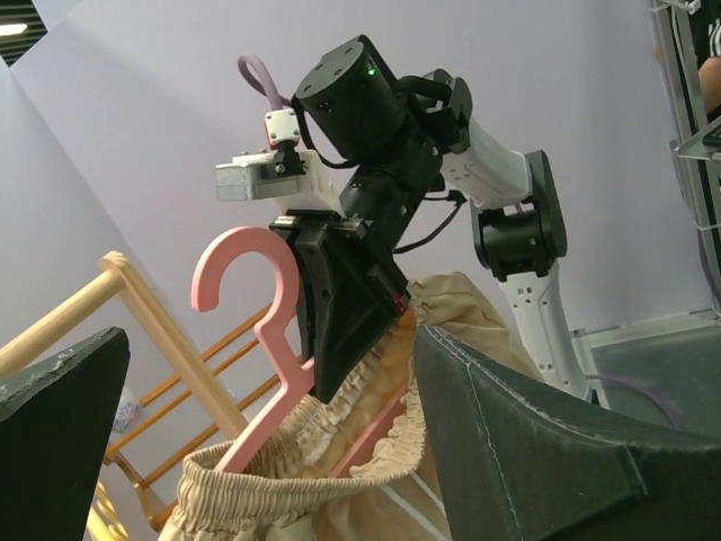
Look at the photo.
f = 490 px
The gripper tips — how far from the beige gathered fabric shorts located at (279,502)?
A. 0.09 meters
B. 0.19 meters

B

